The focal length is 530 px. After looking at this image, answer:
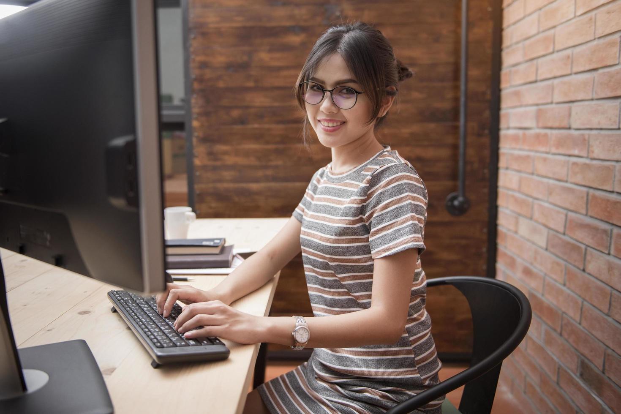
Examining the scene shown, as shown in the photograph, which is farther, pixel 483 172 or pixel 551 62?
pixel 483 172

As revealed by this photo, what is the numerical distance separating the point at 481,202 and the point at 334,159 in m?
1.28

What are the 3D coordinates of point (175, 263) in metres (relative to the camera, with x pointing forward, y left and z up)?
(1.41, 0.36, -0.15)

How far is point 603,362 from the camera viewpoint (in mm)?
1389

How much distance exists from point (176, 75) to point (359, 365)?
1927 mm

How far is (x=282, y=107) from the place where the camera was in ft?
7.52

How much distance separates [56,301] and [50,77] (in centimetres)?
60

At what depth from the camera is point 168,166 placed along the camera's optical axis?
267 cm

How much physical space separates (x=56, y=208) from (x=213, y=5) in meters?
1.75

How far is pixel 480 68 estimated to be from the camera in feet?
7.30

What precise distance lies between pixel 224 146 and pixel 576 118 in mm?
1410

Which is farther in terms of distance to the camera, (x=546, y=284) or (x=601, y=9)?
(x=546, y=284)

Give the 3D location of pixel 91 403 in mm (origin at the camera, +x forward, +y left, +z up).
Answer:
(698, 291, -260)

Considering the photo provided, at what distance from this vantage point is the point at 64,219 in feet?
2.32

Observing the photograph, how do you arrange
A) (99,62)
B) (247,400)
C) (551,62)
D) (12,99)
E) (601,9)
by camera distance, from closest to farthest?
(99,62)
(12,99)
(247,400)
(601,9)
(551,62)

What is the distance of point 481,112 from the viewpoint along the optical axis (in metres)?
2.25

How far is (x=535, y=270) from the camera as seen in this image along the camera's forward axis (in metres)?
1.87

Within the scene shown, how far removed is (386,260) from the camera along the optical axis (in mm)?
962

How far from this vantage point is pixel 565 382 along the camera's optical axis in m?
1.63

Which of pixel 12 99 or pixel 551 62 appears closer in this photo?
pixel 12 99

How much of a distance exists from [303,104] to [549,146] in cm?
92

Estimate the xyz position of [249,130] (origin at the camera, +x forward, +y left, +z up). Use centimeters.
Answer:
(232, 27, 34)

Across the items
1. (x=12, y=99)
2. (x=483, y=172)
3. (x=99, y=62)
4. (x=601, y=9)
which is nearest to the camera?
(x=99, y=62)
